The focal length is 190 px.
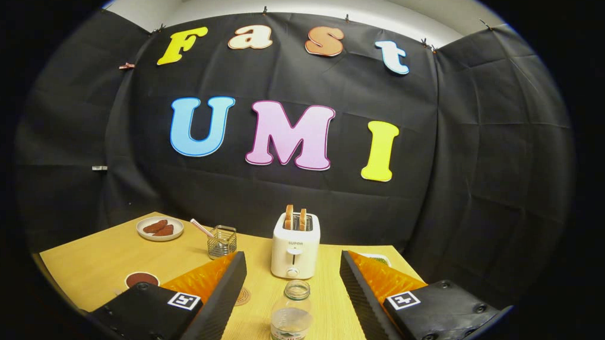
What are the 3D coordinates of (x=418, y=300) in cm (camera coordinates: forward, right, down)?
(5.5, 5.3, 6.6)

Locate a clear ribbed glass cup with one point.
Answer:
(221, 241)

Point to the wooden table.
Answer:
(89, 263)

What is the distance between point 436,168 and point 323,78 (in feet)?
2.414

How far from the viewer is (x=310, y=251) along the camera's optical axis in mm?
442

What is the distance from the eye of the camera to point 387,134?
0.810 meters

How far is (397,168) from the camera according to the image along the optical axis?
2.693 feet

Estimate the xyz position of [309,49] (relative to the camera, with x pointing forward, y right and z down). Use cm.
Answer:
(77.0, 4.1, -66.9)

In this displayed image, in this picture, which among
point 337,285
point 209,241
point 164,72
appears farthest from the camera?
point 164,72

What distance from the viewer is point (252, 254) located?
54.2 cm

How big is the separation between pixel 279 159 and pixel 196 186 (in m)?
0.403

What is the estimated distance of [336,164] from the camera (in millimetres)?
798

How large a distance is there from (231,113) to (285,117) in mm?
234

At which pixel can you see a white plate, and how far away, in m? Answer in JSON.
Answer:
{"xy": [160, 228], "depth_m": 0.576}

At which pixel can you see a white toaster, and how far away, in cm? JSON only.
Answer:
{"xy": [296, 245], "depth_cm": 43.8}

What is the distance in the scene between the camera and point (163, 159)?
0.771 meters

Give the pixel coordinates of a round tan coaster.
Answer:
(243, 296)

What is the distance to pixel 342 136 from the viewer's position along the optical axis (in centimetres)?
79.7

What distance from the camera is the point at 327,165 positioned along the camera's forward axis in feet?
2.603

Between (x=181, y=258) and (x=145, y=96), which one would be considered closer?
(x=181, y=258)

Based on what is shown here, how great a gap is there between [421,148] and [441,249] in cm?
59.5

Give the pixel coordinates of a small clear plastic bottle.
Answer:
[291,316]

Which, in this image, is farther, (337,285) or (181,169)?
(181,169)
